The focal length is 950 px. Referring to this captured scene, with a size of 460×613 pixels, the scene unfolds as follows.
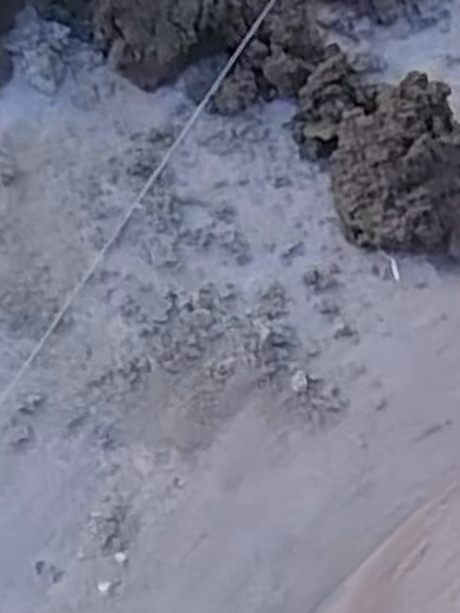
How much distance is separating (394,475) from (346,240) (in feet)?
0.42

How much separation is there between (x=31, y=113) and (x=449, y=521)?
312 mm

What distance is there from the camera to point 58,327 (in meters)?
0.50

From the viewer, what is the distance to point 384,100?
51.4cm

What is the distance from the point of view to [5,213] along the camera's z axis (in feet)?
1.70

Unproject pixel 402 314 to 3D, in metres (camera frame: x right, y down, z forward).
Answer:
(0.092, 0.005, 0.515)

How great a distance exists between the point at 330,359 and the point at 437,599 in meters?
0.13

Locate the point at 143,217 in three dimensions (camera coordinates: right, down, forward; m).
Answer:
(-0.047, -0.048, 0.520)

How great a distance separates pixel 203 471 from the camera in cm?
49.0

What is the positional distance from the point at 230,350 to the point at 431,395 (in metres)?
0.11

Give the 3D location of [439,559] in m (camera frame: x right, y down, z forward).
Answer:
(0.102, 0.124, 0.465)

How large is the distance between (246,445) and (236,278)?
0.09 metres

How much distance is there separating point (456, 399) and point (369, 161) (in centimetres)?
13.4

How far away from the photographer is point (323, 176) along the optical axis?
53.1 centimetres

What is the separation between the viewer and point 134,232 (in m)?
0.52

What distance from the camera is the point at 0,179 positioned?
20.52 inches

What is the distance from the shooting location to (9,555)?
47.4cm

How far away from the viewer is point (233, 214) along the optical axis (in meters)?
0.52
